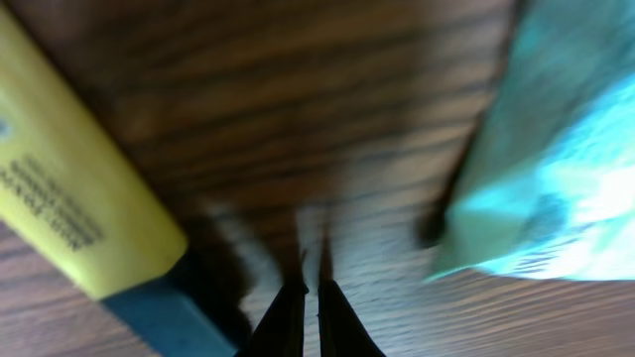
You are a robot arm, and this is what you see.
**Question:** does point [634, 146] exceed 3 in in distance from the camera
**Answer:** No

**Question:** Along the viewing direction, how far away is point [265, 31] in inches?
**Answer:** That's 2.5 in.

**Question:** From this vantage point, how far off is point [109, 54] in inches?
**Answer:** Close to 2.5 in.

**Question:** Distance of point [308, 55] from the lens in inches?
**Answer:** Roughly 2.6 in from the viewpoint.

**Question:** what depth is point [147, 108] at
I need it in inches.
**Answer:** The depth is 2.7 in.

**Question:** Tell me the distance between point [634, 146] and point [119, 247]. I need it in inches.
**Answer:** Somewhere around 3.8 in.

